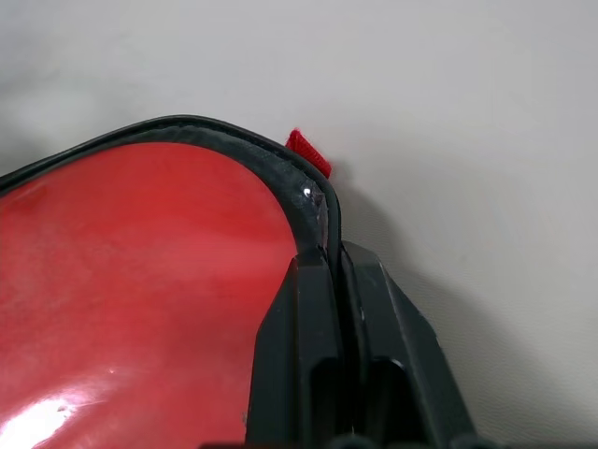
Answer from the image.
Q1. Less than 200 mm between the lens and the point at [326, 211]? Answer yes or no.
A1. Yes

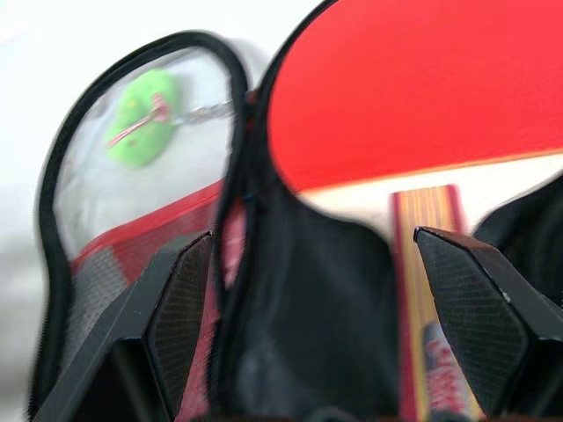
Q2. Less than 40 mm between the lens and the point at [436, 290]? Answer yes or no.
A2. No

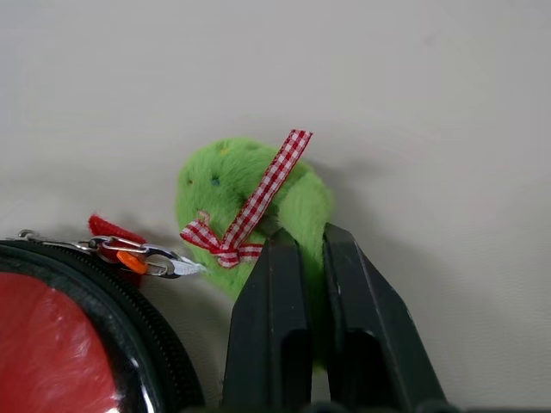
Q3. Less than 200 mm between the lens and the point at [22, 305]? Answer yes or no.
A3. Yes

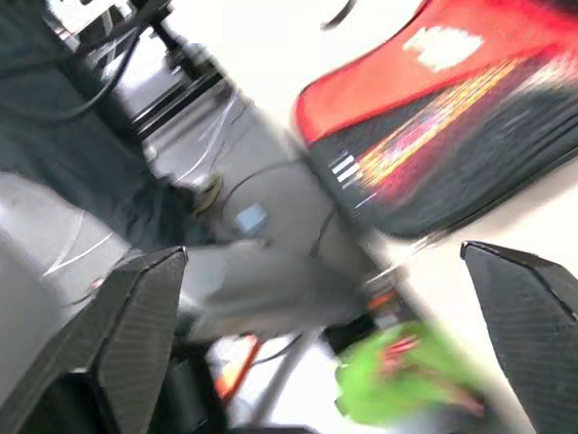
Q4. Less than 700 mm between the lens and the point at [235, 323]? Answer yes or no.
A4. Yes

